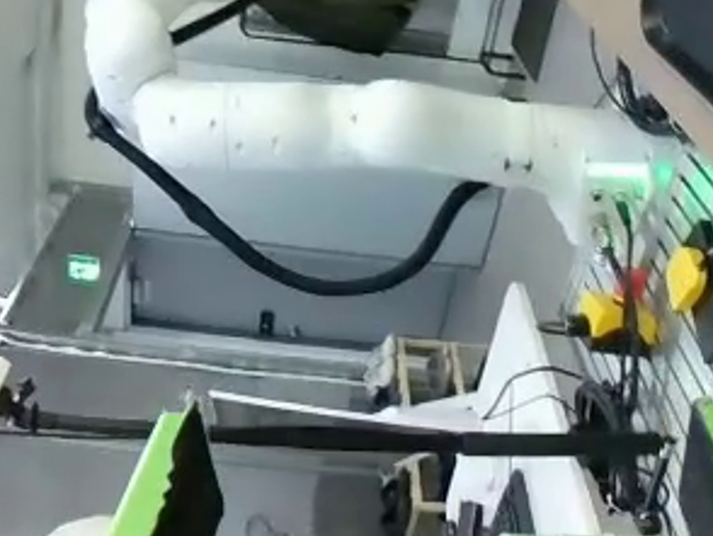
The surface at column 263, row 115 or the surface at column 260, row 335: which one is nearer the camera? The surface at column 263, row 115
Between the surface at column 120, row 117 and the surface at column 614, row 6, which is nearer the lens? The surface at column 614, row 6
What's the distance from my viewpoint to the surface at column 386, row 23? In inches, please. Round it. About 156 in
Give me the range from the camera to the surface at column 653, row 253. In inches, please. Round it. About 40 in
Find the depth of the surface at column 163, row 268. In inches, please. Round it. About 200 in
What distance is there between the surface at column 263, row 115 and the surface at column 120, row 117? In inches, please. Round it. About 7 in
